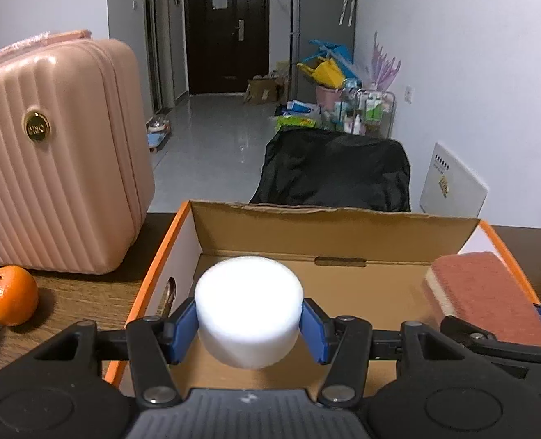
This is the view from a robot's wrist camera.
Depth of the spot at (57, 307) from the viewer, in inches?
9.9 inches.
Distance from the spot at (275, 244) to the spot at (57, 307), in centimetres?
24.1 centimetres.
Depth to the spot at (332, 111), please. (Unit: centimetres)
219.3 centimetres.
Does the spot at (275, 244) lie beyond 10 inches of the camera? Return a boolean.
True
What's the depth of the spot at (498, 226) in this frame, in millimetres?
402 millimetres.
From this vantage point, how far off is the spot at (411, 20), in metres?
1.269 metres.
